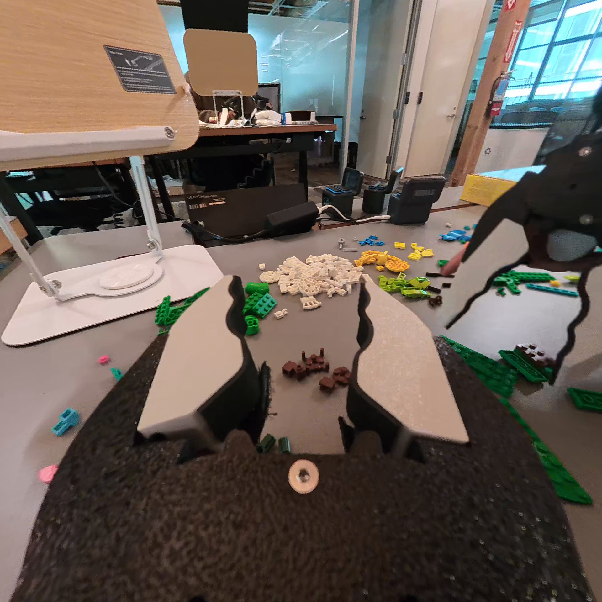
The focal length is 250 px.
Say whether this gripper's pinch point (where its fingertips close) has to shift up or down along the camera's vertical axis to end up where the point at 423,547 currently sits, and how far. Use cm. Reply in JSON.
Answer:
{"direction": "down", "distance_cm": 5.0}

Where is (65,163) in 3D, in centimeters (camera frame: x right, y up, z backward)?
(-22.3, 13.1, -23.9)

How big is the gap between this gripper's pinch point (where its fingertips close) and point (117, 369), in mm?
185

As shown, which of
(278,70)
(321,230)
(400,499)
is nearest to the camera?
(400,499)

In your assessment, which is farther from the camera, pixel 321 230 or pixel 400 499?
pixel 321 230

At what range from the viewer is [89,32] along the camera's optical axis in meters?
0.25

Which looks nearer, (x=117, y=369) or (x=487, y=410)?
(x=487, y=410)

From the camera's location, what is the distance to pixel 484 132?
118.42 inches

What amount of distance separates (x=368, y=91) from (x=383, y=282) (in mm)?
5425

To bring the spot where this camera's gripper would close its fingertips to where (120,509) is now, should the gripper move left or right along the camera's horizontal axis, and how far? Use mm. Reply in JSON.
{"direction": "left", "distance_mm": 34}

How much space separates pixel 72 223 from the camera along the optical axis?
1710 mm

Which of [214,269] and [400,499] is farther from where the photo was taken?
[214,269]

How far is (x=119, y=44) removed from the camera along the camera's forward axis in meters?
0.27

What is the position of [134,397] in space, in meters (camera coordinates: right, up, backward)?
(-0.044, -0.026, -0.068)

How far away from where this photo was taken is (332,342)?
24.5cm

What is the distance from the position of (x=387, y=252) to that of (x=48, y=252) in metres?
0.56

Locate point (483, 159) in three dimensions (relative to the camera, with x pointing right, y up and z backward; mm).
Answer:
(2759, 2150, -3828)

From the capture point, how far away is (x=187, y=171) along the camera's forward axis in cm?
180.5

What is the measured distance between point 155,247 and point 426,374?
418 millimetres

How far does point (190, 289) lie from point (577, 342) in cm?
35.6

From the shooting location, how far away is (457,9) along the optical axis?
343.3 centimetres

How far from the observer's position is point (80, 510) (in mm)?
47

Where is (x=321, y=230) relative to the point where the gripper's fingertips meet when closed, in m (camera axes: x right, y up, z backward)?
(0.040, 0.127, -0.350)

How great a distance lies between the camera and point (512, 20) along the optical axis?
247.2cm

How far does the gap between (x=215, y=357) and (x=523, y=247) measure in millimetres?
217

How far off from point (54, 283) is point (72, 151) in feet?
0.49

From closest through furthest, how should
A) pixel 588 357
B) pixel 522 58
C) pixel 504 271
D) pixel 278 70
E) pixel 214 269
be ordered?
1. pixel 588 357
2. pixel 504 271
3. pixel 214 269
4. pixel 278 70
5. pixel 522 58
